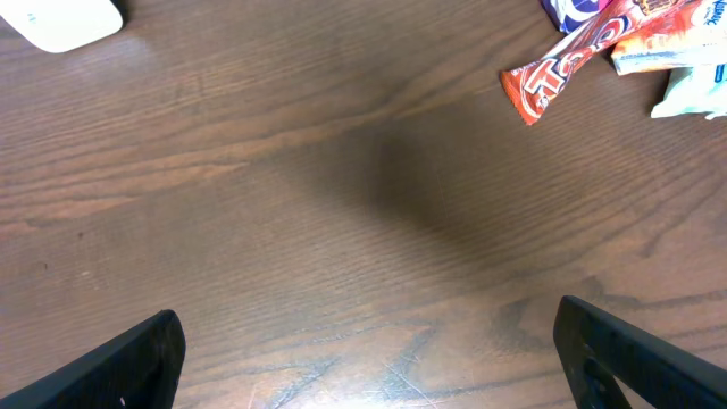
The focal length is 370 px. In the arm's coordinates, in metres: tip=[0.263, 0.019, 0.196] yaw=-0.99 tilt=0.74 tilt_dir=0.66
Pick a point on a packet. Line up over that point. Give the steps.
Packet: pixel (695, 96)
Where the gripper would land: (379, 327)
Offset right in the image ≈ 0.259 m
Offset up in the image ≈ 0.180 m
Image right, in the arm's axes = (cos(yaw), sin(yaw)) = (cos(-0.99), sin(-0.99)) = (0.549, -0.836)
Image up, in the arm's axes = (-sin(yaw), cos(yaw)) = (0.836, 0.549)
Move = offset right · image right + offset up · image up = 0.259 · (0.549, -0.836) + 0.180 · (0.836, 0.549) = (0.293, -0.118) m
New position = tip + move = (0.263, 0.019) + (0.293, -0.118) = (0.556, -0.099) m
Distance to move = √(0.293² + (-0.118)²) = 0.316 m
Lined up before the move (within 0.02 m)? 0.316 ≥ 0.02, so no
